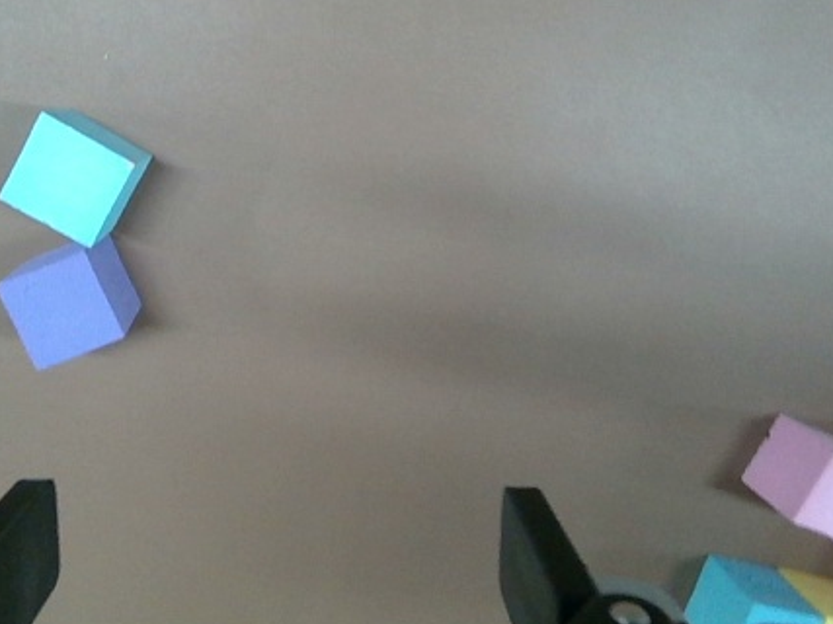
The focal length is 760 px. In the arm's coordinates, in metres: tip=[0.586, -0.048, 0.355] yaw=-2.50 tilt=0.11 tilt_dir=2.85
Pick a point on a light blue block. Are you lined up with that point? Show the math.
Light blue block: pixel (77, 174)
Spot straight below the gripper: (278, 240)
Offset right in the picture ≈ -0.118 m
Offset up in the picture ≈ 0.053 m
Picture right, in the arm's axes = (cos(yaw), sin(yaw)) = (cos(-2.50), sin(-2.50)) = (-0.801, -0.598)
Picture up, in the arm's axes = (-sin(yaw), cos(yaw)) = (0.598, -0.801)
Move = offset right × picture right + offset up × picture up = -0.118 × (-0.801, -0.598) + 0.053 × (0.598, -0.801) = (0.126, 0.028) m
Target = tip + move = (0.586, -0.048) + (0.126, 0.028) = (0.712, -0.020) m
Distance to move = √(0.126² + 0.028²) = 0.129 m
Lined up (within 0.02 m)? 0.129 ≥ 0.02, so no
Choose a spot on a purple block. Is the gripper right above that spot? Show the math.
Purple block: pixel (73, 301)
Spot straight below the gripper: (278, 240)
Offset right in the picture ≈ -0.125 m
Offset up in the picture ≈ -0.024 m
Picture right, in the arm's axes = (cos(yaw), sin(yaw)) = (cos(-2.50), sin(-2.50)) = (-0.801, -0.598)
Picture up, in the arm's axes = (-sin(yaw), cos(yaw)) = (0.598, -0.801)
Move = offset right × picture right + offset up × picture up = -0.125 × (-0.801, -0.598) + (-0.024) × (0.598, -0.801) = (0.086, 0.094) m
Target = tip + move = (0.586, -0.048) + (0.086, 0.094) = (0.672, 0.046) m
Distance to move = √(0.086² + 0.094²) = 0.127 m
Lined up (within 0.02 m)? 0.127 ≥ 0.02, so no
